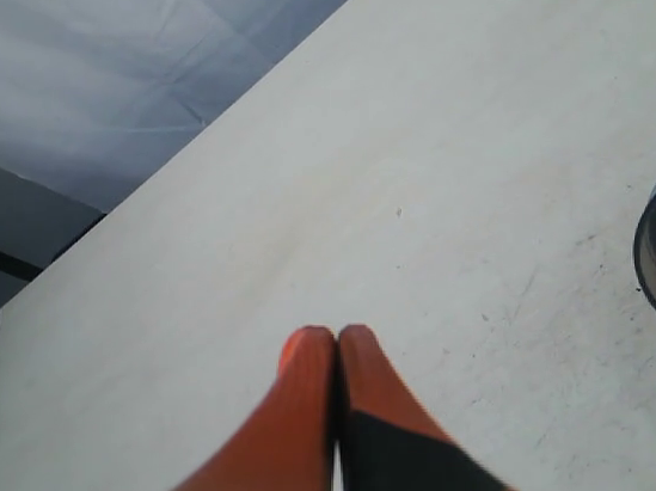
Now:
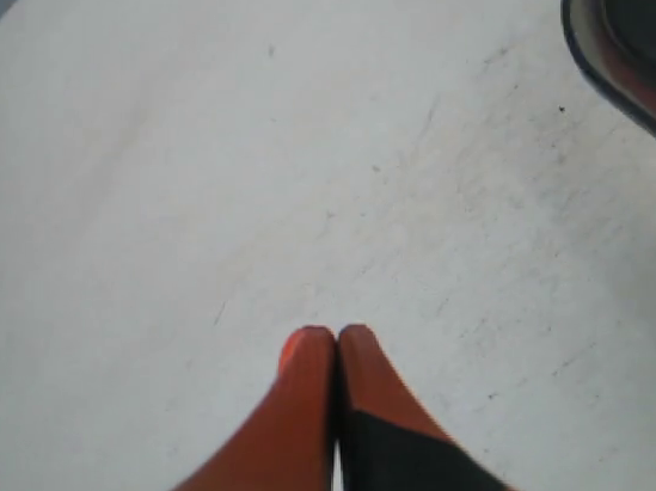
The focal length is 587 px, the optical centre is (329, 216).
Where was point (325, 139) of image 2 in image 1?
[442, 288]
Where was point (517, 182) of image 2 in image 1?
[603, 344]
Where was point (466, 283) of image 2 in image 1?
[560, 423]
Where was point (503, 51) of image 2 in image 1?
[591, 237]
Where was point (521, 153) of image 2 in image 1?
[606, 321]
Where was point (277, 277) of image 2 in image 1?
hidden
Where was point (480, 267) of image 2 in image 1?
[572, 411]
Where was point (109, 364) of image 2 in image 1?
hidden
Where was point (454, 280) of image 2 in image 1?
[550, 419]
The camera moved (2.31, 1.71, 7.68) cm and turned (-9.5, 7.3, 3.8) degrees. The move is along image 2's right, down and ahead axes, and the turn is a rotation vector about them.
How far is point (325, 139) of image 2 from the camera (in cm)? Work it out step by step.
In image 1: (442, 288)
Lens distortion: small
Without the rotation = (442, 288) rotated by (9.5, -7.3, -3.8) degrees = (367, 185)
Parallax in y = 185 - 139 = 46 px
Pixels from centre = 185 - 216 = -31 px
Depth = (focal length * move down - pixels from centre * move ahead) / parallax = (587 * 1.71 - (-31) * 7.68) / 46 = (1003.77 - (-238.08)) / 46 = 1241.85 / 46 = 27.0 cm
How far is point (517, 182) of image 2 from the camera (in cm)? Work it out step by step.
In image 1: (603, 344)
Lens distortion: small
Without the rotation = (603, 344) rotated by (9.5, -7.3, -3.8) degrees = (516, 226)
Parallax in y = 226 - 182 = 44 px
Pixels from centre = 226 - 216 = 10 px
Depth = (focal length * move down - pixels from centre * move ahead) / parallax = (587 * 1.71 - 10 * 7.68) / 44 = (1003.77 - 76.8) / 44 = 926.97 / 44 = 21.1 cm
